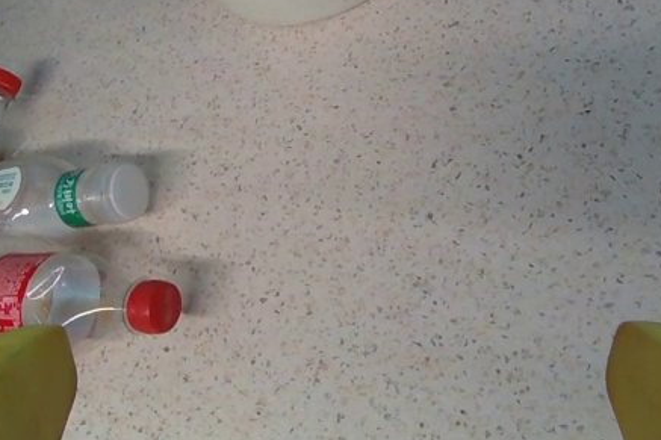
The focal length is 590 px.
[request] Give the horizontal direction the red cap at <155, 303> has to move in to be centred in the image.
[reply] right
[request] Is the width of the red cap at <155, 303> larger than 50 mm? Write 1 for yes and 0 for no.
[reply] 0
